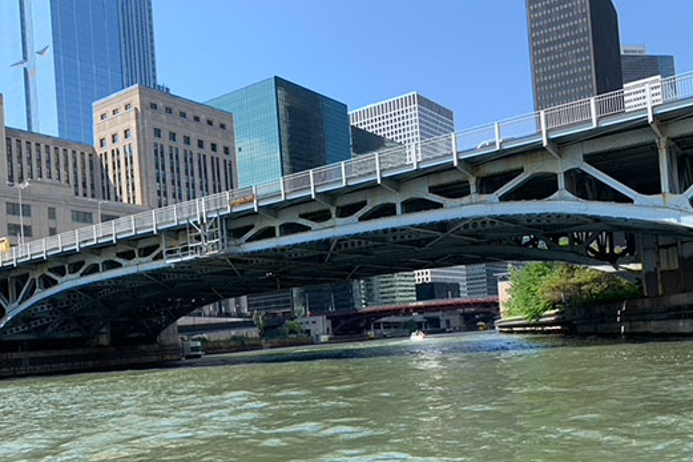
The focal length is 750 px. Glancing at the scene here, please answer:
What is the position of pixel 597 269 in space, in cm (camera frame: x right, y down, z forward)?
(2167, 333, 6475)

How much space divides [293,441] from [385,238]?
29844 millimetres

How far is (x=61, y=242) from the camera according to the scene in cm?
5463

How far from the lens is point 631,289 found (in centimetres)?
5754

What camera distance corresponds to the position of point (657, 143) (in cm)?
3182

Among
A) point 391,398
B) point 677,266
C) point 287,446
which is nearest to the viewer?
point 287,446

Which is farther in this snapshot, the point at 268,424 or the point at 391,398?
the point at 391,398

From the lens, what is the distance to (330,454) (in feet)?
42.4

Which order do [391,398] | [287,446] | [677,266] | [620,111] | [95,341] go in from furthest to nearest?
[95,341] → [677,266] → [620,111] → [391,398] → [287,446]

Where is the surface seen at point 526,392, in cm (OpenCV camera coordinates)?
(477, 428, 1993)

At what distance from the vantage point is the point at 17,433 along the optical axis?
1965 cm

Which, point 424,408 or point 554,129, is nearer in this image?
point 424,408

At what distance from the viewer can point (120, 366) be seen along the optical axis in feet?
231

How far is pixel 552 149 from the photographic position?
34.0 m

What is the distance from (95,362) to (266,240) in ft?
110

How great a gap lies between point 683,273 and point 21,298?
48444mm

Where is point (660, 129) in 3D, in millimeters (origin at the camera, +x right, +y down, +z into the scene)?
(13049, -4201, 31293)

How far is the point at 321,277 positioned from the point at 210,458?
49.6 meters

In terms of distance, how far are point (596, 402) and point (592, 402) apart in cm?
9

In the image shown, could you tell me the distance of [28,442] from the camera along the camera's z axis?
17540 mm

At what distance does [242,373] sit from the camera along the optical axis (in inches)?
1630

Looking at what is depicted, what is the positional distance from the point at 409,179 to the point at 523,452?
28.5m

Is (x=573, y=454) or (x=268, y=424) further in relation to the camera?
(x=268, y=424)
